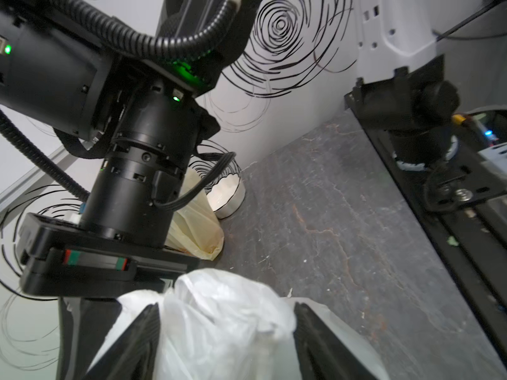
| Euclidean distance to the plastic bag at (194,236) from fingertips (mm) | 384 |
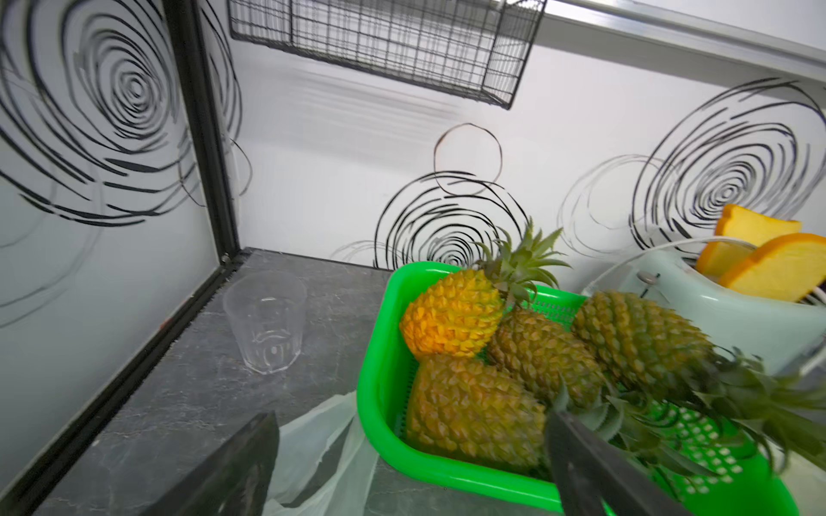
| Euclidean distance to the green basket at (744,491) from fingertips (mm) | 363 |
